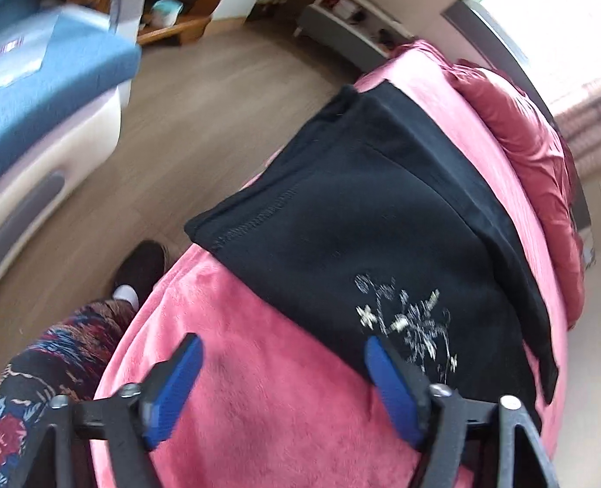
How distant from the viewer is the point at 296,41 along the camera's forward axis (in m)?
1.257

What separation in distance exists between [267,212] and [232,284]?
4.9 cm

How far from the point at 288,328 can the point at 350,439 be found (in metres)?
0.085

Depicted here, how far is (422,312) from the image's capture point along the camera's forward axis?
183 mm

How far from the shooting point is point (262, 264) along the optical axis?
14.8cm

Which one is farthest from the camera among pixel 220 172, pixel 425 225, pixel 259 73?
pixel 259 73

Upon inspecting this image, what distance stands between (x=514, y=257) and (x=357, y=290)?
255 millimetres

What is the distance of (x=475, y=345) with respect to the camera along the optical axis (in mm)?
207

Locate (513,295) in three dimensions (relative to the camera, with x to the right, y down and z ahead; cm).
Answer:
(28.6, 6.1, 27.0)

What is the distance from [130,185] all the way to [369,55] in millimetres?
1300

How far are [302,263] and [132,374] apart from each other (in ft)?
0.377

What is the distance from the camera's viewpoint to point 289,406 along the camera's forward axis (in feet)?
0.419

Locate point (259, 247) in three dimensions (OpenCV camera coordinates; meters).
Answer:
(-0.023, 0.002, 0.151)

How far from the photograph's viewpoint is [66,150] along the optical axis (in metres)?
0.322

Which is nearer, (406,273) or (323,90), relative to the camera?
(406,273)

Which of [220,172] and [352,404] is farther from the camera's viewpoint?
[220,172]

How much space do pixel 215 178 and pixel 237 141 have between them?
16.6cm

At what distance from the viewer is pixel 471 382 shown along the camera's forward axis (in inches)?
7.54

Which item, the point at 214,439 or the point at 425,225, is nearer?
the point at 214,439

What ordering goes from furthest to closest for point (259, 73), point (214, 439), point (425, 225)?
point (259, 73) → point (425, 225) → point (214, 439)

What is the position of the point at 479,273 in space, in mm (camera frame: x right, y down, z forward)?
(187, 27, 233)

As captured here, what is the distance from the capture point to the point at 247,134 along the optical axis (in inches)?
32.76

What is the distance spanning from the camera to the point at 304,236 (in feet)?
0.538
